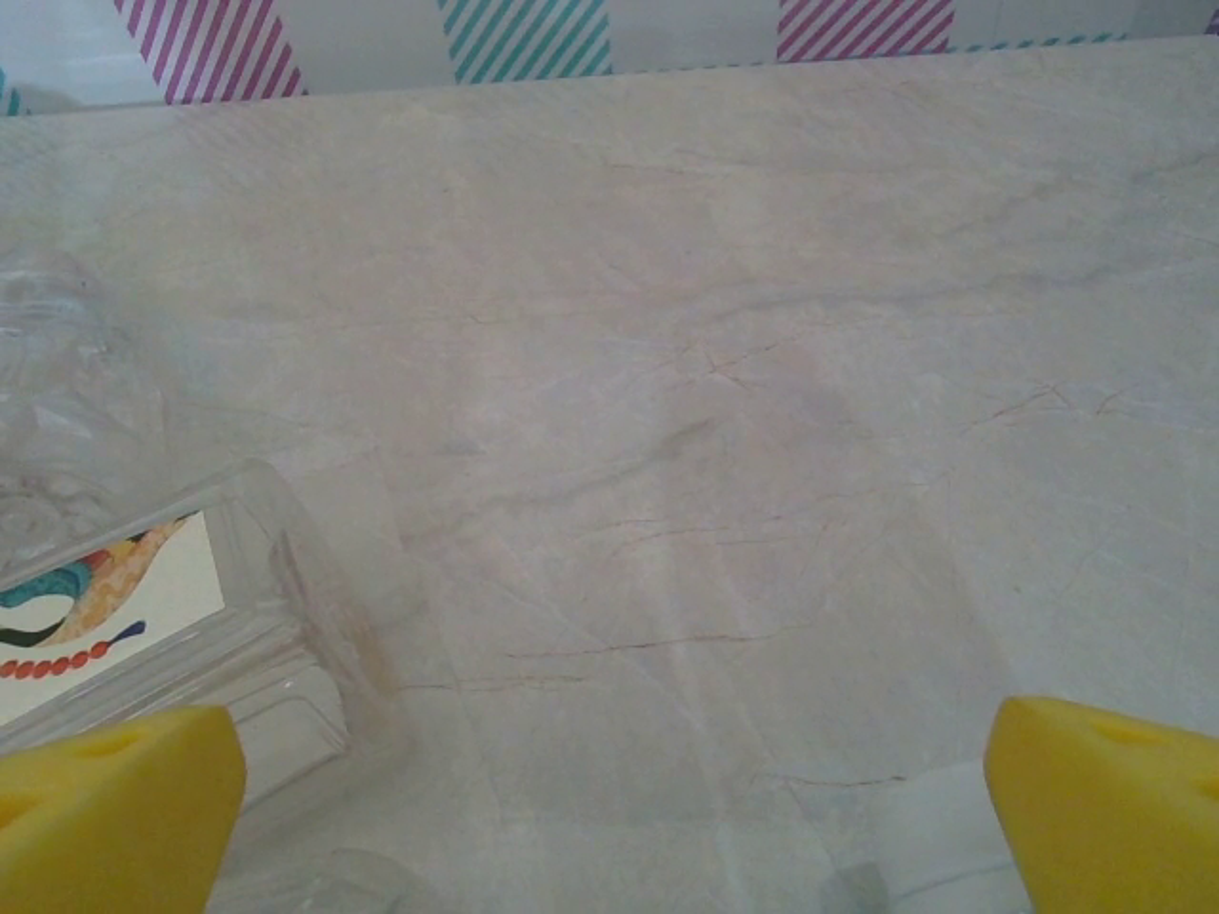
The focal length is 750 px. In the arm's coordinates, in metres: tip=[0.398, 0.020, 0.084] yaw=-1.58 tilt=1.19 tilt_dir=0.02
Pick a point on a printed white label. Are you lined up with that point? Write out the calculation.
Printed white label: at (132, 610)
Going straight down, the gripper lands at: (641, 883)
Error right in the image ~ -0.082 m
Error up in the image ~ 0.029 m
Image right, in the arm's axes = (cos(yaw), sin(yaw)) = (cos(-1.58), sin(-1.58)) = (-0.009, -1.000)
Image up, in the arm's axes = (-sin(yaw), cos(yaw)) = (1.000, -0.009)
Move = error right * image right + error up * image up = -0.082 * (-0.009, -1.000) + 0.029 * (1.000, -0.009) = (0.030, 0.082) m
Goal = tip + move = (0.398, 0.020) + (0.030, 0.082) = (0.428, 0.102) m
Length of the move = sqrt(0.030**2 + 0.082**2) = 0.087 m
Lined up (within 0.02 m)? 0.087 >= 0.02, so no
